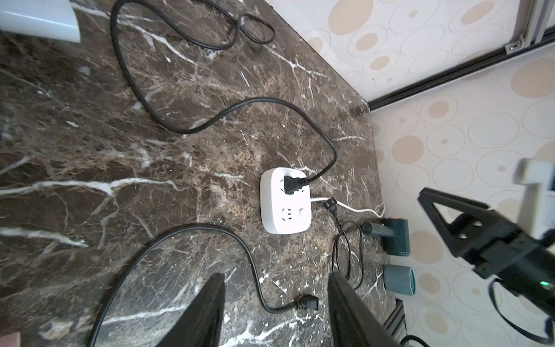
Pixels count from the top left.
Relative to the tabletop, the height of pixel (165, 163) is zero centimetres.
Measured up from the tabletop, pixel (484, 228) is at twenty-four centimetres.
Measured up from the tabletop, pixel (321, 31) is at two centimetres.
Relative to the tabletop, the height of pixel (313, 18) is three centimetres.
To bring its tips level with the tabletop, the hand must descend sixteen centimetres.
